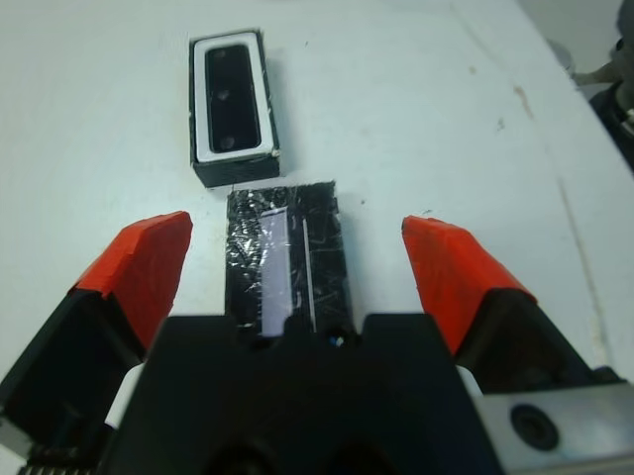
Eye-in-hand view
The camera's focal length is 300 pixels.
- how far the lid at pixel <288, 261> from the spot at <26, 117>
A: 14.0 inches
B: 9.7 inches
- B
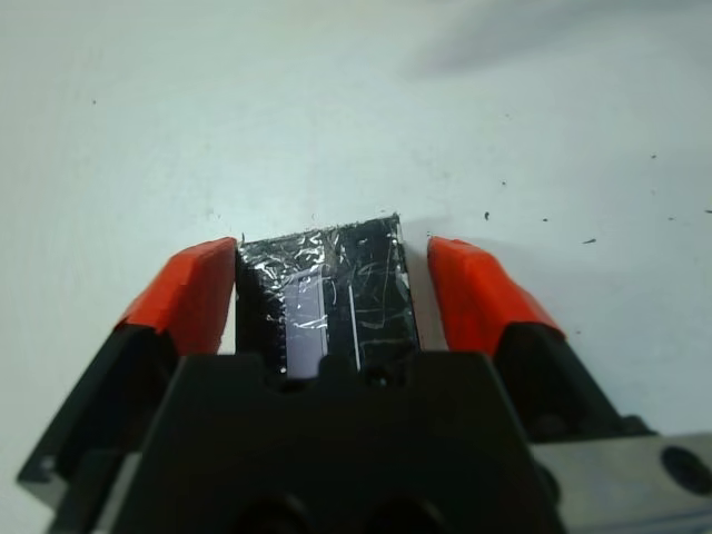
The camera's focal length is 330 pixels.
- how far the spot at <87, 99> from the spot at <38, 290>
A: 17.3 inches
B: 4.2 inches
C: 35.2 inches
D: 8.5 inches
- B
